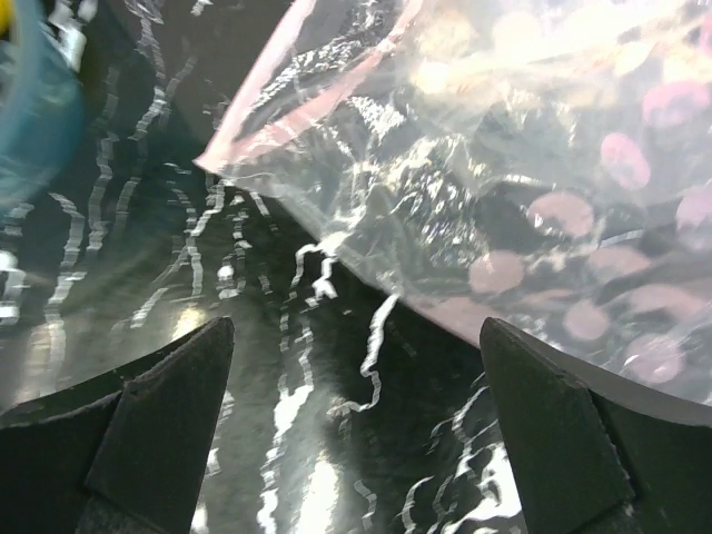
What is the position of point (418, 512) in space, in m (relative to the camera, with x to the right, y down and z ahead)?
(0.032, 0.133, 0.239)

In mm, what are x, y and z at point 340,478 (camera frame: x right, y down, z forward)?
(-11, 115, 241)

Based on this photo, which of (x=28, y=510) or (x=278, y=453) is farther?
(x=278, y=453)

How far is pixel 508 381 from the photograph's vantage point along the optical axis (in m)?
0.12

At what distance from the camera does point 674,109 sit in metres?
0.22

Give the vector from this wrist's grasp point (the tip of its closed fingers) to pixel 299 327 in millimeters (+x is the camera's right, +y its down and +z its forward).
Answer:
(-32, 12, 97)

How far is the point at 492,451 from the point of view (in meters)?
0.24

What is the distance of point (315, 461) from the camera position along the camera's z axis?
0.24 meters

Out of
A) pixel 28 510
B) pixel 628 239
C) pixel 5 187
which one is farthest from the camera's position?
pixel 5 187

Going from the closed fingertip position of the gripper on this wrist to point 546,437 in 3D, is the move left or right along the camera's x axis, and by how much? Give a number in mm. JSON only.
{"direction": "right", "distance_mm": 44}

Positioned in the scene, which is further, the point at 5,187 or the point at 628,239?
the point at 5,187

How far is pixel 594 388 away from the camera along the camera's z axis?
86 mm

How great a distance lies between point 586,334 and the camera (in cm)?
24.4

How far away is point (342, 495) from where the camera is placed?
0.24 m

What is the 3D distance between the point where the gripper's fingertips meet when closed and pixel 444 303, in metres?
0.11

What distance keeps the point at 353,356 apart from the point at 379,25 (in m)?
0.19

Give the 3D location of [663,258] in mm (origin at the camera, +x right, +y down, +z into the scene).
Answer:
(162, -7, 230)

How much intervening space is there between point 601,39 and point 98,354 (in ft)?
1.05

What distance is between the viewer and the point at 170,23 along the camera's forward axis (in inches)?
10.15

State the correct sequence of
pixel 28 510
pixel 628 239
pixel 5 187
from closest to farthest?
pixel 28 510, pixel 628 239, pixel 5 187

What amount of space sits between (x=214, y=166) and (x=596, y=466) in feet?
0.77

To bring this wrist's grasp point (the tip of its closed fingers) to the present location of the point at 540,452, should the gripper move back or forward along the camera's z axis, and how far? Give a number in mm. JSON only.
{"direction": "back", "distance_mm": 46}

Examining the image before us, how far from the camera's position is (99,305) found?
0.25m

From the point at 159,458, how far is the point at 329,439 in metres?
0.16

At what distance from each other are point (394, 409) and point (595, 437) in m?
0.17

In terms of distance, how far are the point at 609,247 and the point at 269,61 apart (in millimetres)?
214
